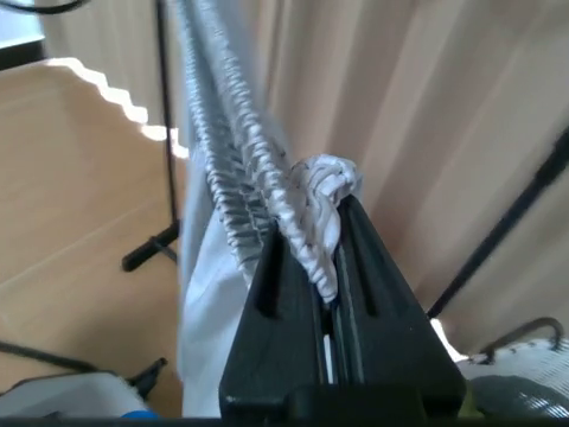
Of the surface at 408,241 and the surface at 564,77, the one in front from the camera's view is the surface at 564,77.
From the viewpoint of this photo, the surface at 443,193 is 87.9 centimeters away.
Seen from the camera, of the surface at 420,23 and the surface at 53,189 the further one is the surface at 53,189.
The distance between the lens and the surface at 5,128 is 141.4 centimeters.
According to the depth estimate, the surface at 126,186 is 128.2 centimeters from the camera.
